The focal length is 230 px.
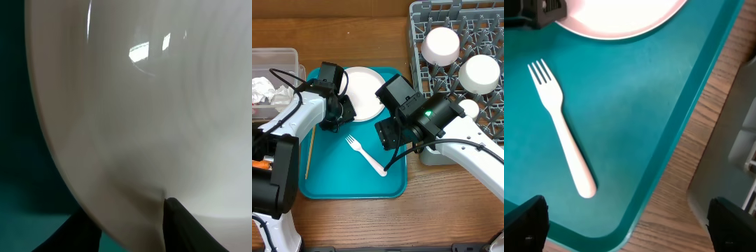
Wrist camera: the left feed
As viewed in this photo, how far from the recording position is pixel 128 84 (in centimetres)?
7.5

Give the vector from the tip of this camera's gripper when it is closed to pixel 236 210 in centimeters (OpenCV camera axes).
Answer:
(4.9, 0.5, 0.8)

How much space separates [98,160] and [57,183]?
0.021 metres

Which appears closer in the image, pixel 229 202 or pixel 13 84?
pixel 13 84

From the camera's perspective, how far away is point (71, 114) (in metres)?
0.073

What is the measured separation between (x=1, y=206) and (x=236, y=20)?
109 millimetres

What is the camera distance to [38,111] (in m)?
0.070

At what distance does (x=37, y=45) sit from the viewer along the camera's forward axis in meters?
0.064

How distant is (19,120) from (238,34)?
0.081 metres

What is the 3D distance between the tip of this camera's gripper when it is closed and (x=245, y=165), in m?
0.052

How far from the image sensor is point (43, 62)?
0.216 ft

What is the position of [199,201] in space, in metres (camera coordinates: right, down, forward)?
(0.032, 0.033, 0.097)

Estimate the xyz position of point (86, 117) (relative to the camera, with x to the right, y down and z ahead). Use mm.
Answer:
(-13, -3, 75)

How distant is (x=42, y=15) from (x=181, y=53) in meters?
0.044

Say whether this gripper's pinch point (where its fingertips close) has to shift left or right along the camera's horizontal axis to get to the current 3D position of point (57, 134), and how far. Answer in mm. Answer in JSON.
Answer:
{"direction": "left", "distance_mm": 24}

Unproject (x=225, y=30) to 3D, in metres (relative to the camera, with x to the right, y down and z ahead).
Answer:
(0.034, -0.032, 0.076)

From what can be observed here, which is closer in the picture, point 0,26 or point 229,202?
point 0,26

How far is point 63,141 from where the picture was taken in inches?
2.91

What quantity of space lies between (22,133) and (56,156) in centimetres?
1.7

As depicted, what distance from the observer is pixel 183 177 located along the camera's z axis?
3.61 inches

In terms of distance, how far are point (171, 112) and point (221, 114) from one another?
0.82 inches

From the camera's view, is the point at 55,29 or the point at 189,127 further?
the point at 189,127

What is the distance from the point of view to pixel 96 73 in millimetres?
71

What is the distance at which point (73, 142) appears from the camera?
0.247ft
